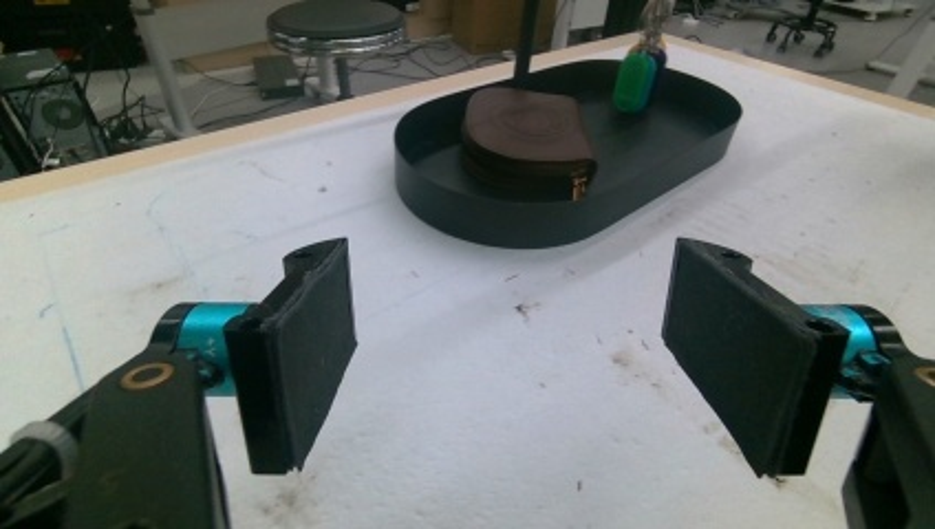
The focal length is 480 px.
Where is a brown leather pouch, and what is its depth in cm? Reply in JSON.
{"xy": [528, 155], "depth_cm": 29.7}
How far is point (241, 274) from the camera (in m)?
0.245
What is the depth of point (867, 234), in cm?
29.6
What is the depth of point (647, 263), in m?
0.265
